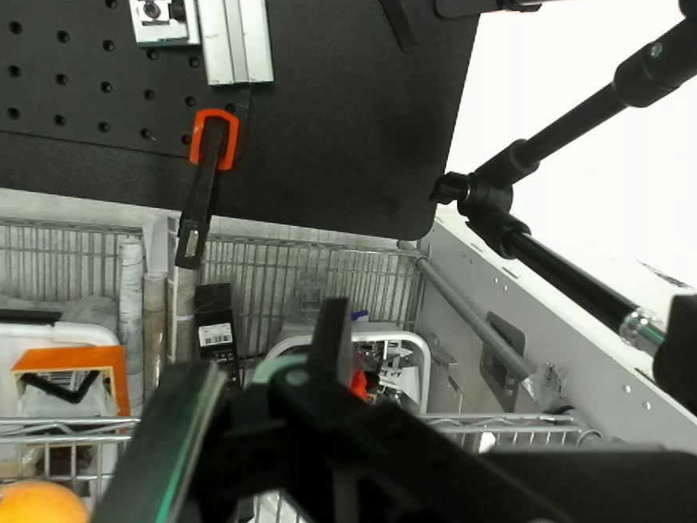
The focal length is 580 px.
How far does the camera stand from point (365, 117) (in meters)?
0.418

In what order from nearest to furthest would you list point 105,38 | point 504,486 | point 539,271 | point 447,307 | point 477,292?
point 504,486 → point 539,271 → point 105,38 → point 477,292 → point 447,307

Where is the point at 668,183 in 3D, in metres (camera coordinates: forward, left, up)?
(1.327, -0.770, 0.188)

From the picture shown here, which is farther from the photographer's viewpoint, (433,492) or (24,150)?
(24,150)

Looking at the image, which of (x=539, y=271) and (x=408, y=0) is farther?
(x=408, y=0)

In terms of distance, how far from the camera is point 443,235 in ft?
3.544

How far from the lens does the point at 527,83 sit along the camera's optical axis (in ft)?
3.706

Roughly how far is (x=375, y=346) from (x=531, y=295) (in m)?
0.358

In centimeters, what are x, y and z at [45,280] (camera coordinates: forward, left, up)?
(106.9, 52.2, -3.2)

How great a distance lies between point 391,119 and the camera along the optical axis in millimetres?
422

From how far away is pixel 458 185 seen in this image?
380 mm

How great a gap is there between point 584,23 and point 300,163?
0.938 m

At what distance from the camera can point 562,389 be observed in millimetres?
663

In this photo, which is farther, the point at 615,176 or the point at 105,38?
the point at 615,176

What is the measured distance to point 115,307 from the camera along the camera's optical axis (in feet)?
3.563

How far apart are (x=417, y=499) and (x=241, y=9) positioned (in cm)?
33.6

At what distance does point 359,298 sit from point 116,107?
842 mm

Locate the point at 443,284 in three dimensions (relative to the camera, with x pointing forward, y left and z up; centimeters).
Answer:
(102.3, -16.9, -4.2)

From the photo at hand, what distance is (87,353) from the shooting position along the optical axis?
0.895 metres

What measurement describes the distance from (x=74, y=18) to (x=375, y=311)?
0.909 m

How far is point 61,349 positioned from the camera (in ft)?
2.971

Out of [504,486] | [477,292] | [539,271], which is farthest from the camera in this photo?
[477,292]

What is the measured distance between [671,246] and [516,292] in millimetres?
790
